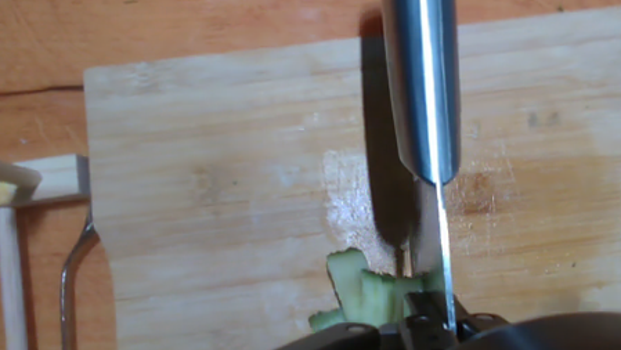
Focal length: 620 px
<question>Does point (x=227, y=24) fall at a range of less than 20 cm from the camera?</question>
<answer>No.</answer>
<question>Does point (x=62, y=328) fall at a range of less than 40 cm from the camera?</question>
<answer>Yes.</answer>
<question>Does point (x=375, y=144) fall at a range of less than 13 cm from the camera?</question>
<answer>No.</answer>
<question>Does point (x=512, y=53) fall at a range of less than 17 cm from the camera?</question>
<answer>No.</answer>
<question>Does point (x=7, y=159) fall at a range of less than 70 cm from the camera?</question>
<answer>Yes.</answer>
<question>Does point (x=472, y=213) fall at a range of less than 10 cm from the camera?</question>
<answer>No.</answer>
